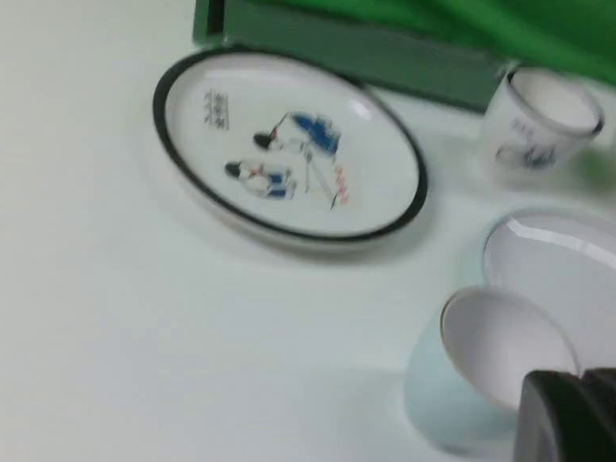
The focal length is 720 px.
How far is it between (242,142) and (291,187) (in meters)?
0.046

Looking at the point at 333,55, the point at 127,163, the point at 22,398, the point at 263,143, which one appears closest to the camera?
the point at 22,398

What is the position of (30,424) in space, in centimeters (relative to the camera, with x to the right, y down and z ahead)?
(-12.1, 8.4, 31.3)

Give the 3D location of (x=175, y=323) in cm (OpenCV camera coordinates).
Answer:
(-6.9, 4.8, 37.0)

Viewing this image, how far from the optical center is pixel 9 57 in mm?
453

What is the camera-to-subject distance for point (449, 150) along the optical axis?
0.562m

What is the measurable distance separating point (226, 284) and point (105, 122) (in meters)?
0.135

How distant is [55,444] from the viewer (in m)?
0.312

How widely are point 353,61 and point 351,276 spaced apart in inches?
8.97

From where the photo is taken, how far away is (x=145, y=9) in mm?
540

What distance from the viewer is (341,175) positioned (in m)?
0.482

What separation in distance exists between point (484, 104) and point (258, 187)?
26.5 cm

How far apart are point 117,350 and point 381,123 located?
0.851 feet

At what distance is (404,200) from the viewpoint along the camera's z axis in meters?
0.468

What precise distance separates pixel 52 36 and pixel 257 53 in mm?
138

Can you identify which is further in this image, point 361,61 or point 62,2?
point 361,61

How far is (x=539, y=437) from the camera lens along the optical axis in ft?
0.345

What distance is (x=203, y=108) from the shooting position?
0.477 metres

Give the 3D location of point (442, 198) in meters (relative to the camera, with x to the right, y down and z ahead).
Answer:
(0.097, -0.024, 0.519)

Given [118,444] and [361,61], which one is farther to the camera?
[361,61]

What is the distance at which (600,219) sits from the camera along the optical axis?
57.1cm

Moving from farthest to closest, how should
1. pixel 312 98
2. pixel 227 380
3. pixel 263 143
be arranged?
1. pixel 312 98
2. pixel 263 143
3. pixel 227 380

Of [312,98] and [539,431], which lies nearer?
[539,431]
